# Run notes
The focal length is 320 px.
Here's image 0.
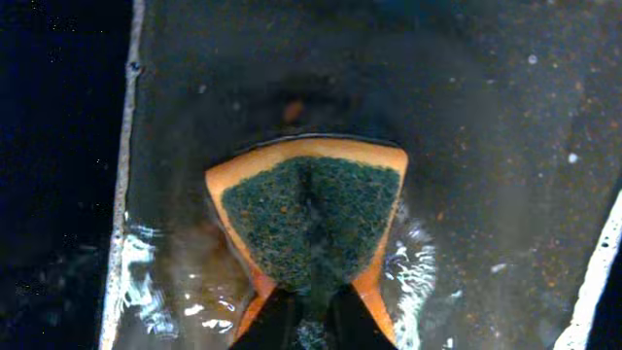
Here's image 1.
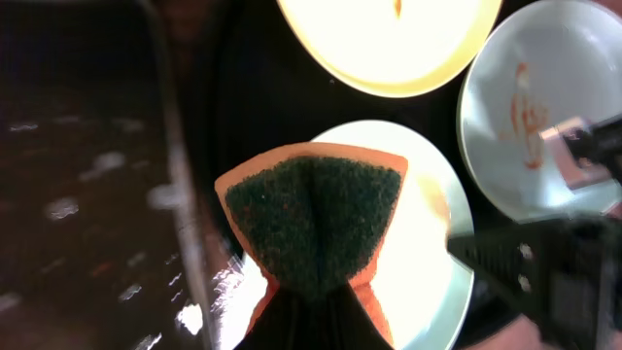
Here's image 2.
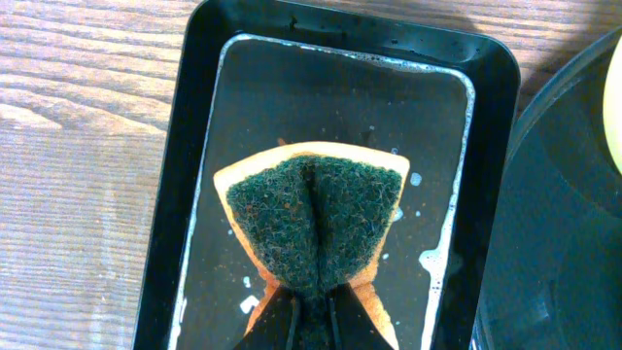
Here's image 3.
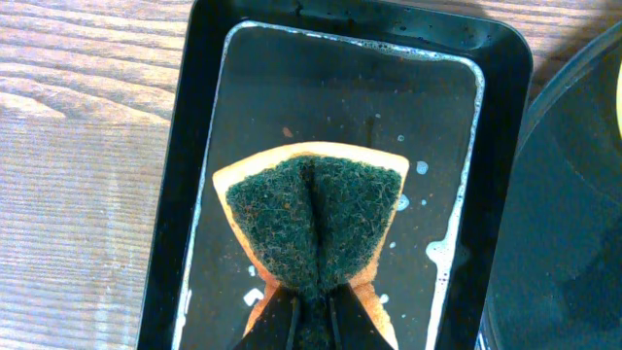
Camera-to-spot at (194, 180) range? 20.3 centimetres
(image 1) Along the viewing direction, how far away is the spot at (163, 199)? 19.7 centimetres
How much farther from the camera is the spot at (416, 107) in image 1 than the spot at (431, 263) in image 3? 3.9 centimetres
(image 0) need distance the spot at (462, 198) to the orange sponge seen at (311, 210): 5.7 centimetres
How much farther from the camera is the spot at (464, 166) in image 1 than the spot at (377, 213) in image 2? 17.2 centimetres
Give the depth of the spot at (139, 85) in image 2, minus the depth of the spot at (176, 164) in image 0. 11.4 centimetres
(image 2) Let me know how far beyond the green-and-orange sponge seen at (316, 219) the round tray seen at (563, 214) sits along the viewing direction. 11.9 centimetres
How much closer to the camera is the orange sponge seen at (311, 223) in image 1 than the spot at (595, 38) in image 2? 12.1 centimetres
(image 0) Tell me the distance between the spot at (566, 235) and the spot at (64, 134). 17.3 centimetres
